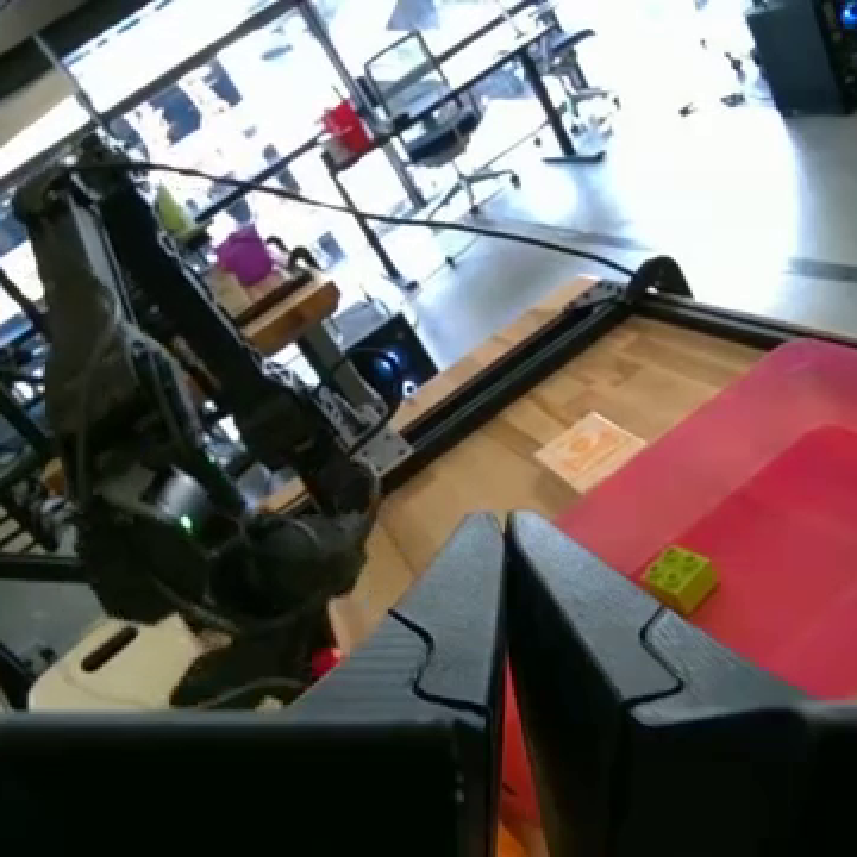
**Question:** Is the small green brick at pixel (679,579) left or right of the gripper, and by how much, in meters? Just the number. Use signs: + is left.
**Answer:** -0.134

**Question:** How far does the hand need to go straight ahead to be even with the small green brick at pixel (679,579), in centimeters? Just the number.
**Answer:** 31.6

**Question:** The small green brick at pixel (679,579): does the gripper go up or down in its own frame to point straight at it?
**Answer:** down

